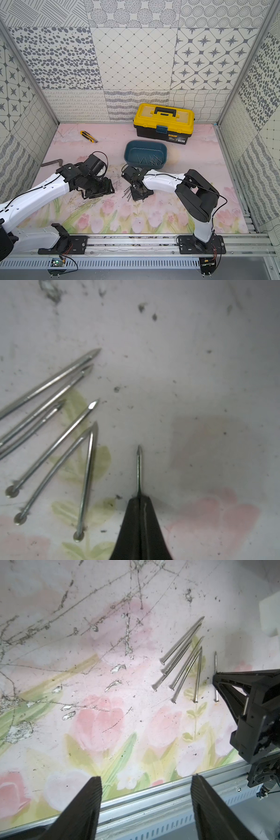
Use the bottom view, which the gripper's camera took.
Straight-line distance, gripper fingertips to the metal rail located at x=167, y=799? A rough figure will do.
0.24 meters.
